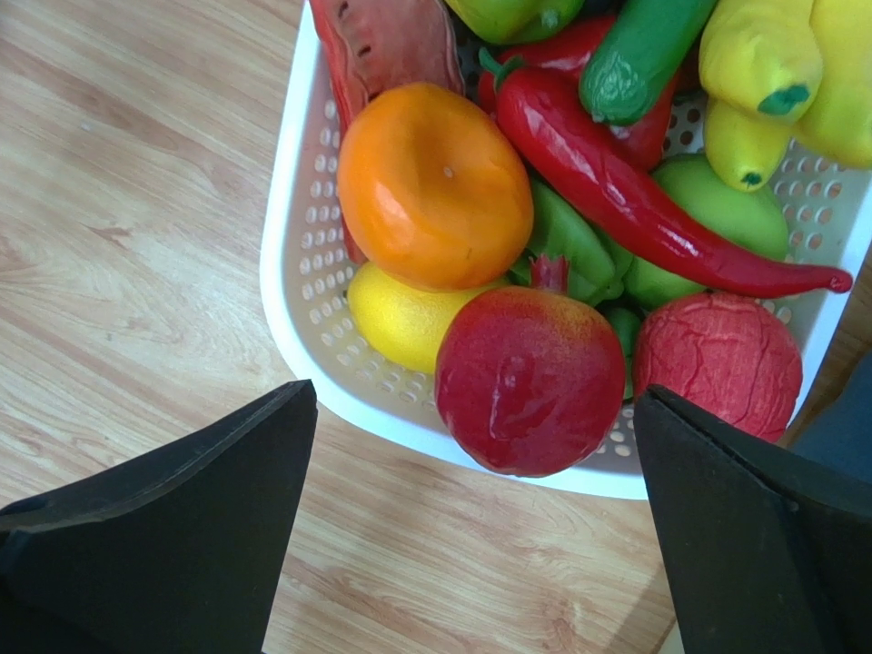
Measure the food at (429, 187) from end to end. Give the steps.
Physical size ≈ 8.1 cm
Edge pixels: (346, 134), (523, 248)
Apparent size = √((523 − 346)² + (248 − 134)²) = 211 px
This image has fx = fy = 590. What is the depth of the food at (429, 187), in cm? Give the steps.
Distance = focal length × physical size ÷ apparent size = 590 × 8.1 ÷ 211 = 22.6 cm
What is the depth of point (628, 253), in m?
0.25
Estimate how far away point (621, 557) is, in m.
0.36
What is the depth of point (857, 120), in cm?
16.0
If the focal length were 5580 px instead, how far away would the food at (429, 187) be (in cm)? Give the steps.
Distance = focal length × physical size ÷ apparent size = 5580 × 8.1 ÷ 211 = 214.2 cm
